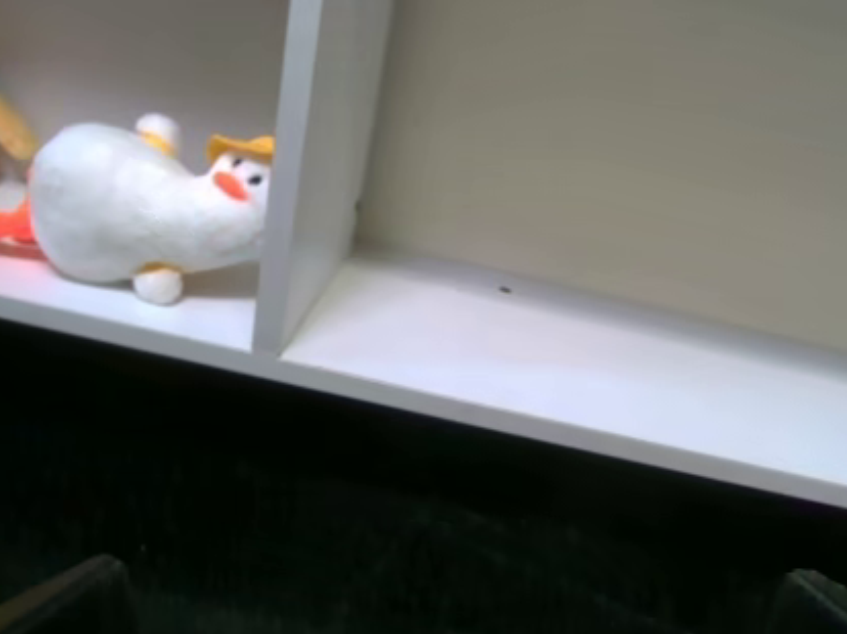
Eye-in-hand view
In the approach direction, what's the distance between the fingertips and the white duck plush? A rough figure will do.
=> Approximately 23 cm.
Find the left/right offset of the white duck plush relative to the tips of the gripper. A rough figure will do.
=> Left 15 cm.
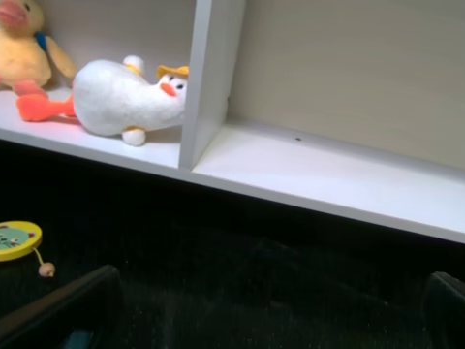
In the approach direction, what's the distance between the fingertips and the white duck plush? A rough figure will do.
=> Approximately 23 cm.
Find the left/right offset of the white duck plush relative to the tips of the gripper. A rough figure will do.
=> Left 15 cm.
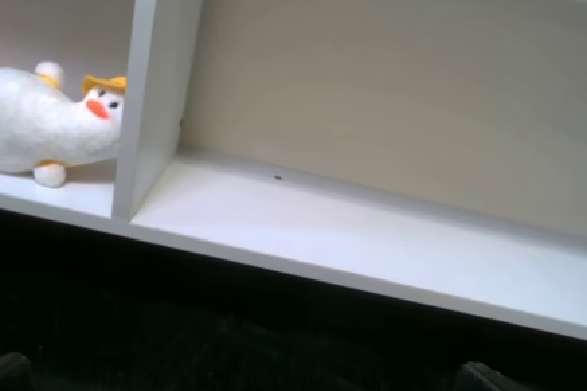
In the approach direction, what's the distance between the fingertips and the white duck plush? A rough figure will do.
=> Approximately 23 cm.
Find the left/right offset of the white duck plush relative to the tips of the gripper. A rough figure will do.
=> Left 15 cm.
